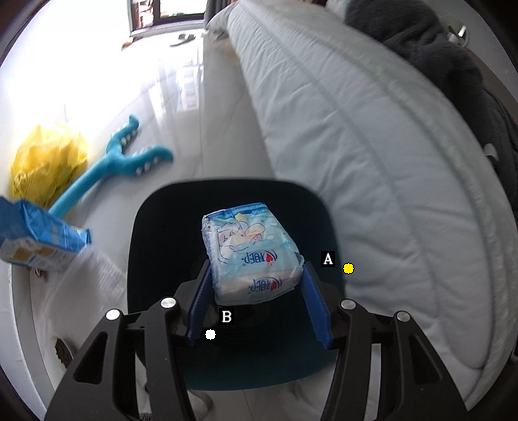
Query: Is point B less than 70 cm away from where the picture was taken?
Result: Yes.
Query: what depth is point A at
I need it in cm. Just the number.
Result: 18.5
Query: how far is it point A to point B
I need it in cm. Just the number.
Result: 30.5
